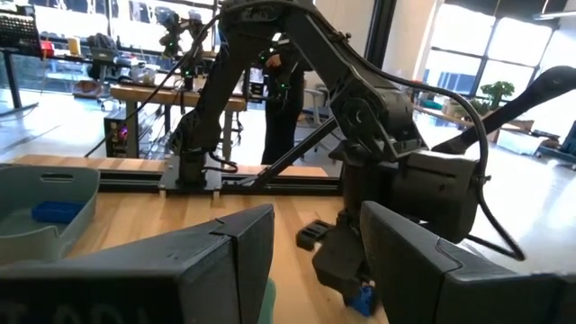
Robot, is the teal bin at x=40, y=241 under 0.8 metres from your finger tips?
Yes.

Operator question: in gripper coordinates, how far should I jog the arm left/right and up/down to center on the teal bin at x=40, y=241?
0.304 metres to the left / 0.144 metres down.

